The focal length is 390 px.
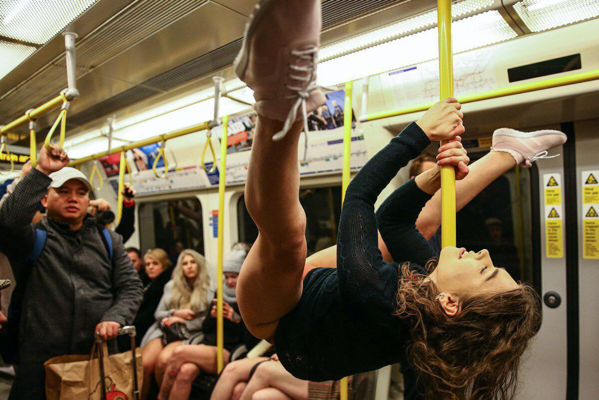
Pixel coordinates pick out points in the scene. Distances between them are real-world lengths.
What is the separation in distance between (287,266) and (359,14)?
4.56 feet

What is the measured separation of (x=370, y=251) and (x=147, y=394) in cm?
343

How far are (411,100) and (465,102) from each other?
79 centimetres

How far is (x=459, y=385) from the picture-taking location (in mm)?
1087

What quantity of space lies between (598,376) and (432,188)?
2006 millimetres

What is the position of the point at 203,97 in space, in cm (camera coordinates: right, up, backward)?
(-73, 78, -297)

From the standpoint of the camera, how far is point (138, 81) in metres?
2.71

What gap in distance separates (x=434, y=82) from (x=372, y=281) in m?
1.83

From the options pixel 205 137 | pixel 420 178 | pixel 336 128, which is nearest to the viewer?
pixel 420 178

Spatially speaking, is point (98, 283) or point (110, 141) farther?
point (110, 141)

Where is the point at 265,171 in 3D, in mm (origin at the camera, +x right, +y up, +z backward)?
(-65, 54, -748)

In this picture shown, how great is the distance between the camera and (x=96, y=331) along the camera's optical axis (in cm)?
203

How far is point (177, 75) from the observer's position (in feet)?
8.50

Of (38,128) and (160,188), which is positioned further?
(160,188)

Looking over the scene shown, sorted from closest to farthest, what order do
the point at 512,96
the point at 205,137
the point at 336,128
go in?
1. the point at 512,96
2. the point at 336,128
3. the point at 205,137

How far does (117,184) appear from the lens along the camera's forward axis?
554cm

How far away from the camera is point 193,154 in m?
4.59

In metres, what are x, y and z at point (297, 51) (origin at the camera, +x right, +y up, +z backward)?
(0.00, 0.22, -0.59)

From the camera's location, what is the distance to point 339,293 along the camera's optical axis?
1134mm

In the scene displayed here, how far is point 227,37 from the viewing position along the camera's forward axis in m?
2.09

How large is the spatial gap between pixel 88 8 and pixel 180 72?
780 millimetres

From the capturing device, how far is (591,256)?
8.09ft
